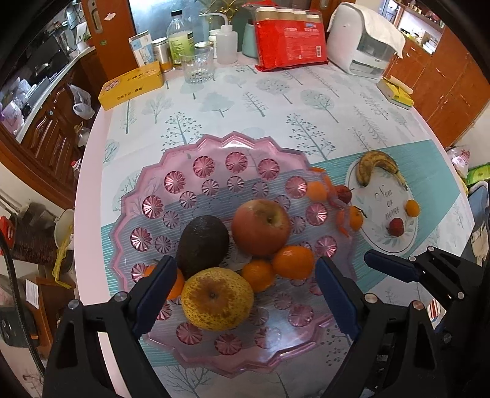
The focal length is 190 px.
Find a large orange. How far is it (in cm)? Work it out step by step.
Position in the image: (293, 261)
Endpoints: (293, 245), (293, 279)
Apparent size = 279 - 245 = 34 px
Real size ≈ 3.6 cm
Distance = focal length · real size / apparent size = 190 · 3.6 / 34 = 20.1 cm
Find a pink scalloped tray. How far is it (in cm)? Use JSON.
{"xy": [211, 176], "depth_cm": 24.8}
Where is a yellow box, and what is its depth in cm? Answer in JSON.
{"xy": [140, 80], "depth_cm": 34.5}
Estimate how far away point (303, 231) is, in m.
0.23
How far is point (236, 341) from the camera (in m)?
0.17
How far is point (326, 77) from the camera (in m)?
0.44
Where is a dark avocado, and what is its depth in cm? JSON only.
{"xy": [205, 239], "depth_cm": 19.5}
